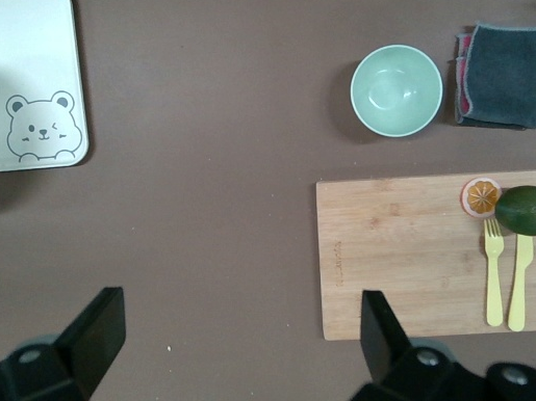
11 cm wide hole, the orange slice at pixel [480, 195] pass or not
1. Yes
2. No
1.
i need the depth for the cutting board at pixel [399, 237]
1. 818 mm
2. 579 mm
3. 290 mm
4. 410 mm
2.
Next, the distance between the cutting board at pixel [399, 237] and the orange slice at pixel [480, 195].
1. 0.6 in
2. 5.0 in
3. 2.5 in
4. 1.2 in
2.
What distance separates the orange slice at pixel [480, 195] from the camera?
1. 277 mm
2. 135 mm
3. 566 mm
3.
